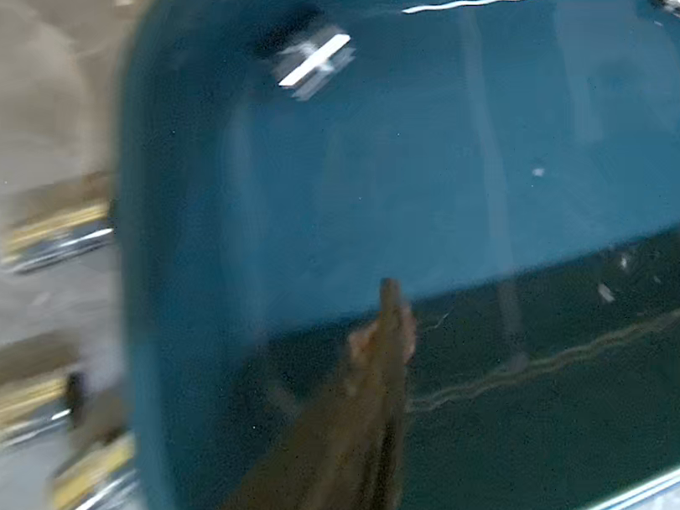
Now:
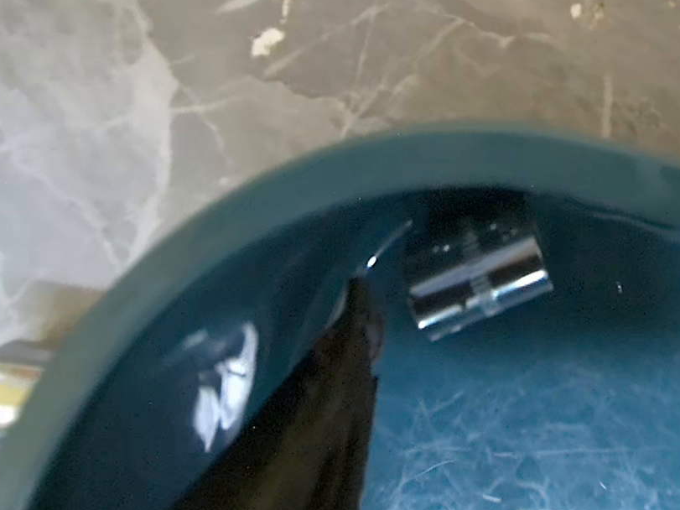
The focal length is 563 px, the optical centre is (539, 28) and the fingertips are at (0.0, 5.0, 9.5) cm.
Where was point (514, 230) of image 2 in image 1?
[323, 24]
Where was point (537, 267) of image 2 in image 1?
[343, 35]
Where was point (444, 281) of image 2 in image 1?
[294, 63]
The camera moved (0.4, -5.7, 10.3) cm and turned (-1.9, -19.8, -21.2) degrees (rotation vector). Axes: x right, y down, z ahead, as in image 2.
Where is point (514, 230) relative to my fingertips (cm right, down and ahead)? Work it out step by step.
Same point in image 1: (323, 24)
Lens distortion: small
Corrected for the turn = (323, 24) rotated by (1.9, 19.8, 21.2) degrees = (541, -32)
Parallax in y = -32 - 230 = -262 px
Pixels from centre = -32 - 28 = -60 px
Depth = (focal length × move down - pixels from centre × move ahead) / parallax = (563 × (-5.7) - (-60) × 10.3) / (-262) = (-3209.1 - (-618)) / (-262) = -2591.1 / (-262) = 9.9 cm
Right of the camera ≈ -0.4 cm
Down from the camera ≈ 3.3 cm
From the fingertips = (right, down, depth) - fingertips = (-0.4, 3.3, 9.9) - (0.0, 5.0, 9.5) = (-0.4, -1.7, 0.4) cm
Between the fingers? maybe
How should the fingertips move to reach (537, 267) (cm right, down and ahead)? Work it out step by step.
Same point in image 1: (343, 35)
Lens distortion: small
Corrected for the turn = (343, 35) rotated by (1.9, 19.8, 21.2) degrees = (554, -16)
Parallax in y = -16 - 267 = -283 px
Pixels from centre = -16 - 28 = -44 px
Depth = (focal length × move down - pixels from centre × move ahead) / parallax = (563 × (-5.7) - (-44) × 10.3) / (-283) = (-3209.1 - (-453.2)) / (-283) = -2755.9 / (-283) = 9.7 cm
Right of the camera ≈ 0.0 cm
Down from the camera ≈ 3.9 cm
From the fingertips = (right, down, depth) - fingertips = (0.0, 3.9, 9.7) - (0.0, 5.0, 9.5) = (0.0, -1.1, 0.2) cm
Between the fingers? maybe
